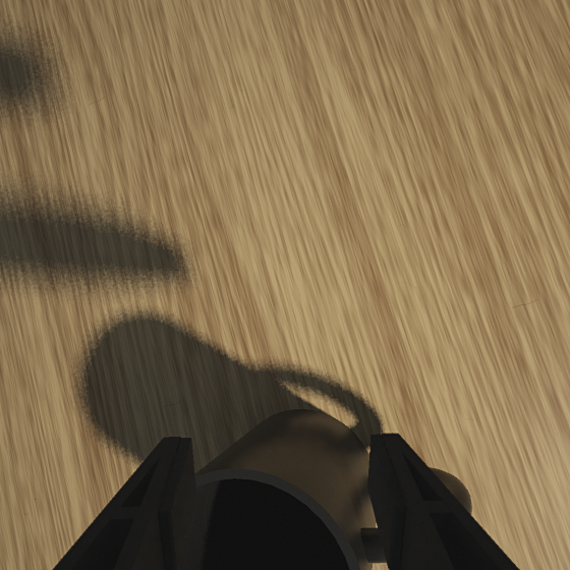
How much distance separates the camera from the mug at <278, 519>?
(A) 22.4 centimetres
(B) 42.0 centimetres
A
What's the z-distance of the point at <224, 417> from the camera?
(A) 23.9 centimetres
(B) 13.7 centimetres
A
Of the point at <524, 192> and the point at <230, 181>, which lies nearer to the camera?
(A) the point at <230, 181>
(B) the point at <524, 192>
B
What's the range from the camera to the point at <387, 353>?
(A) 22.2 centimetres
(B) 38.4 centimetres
A
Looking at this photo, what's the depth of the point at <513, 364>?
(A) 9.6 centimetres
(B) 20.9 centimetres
B
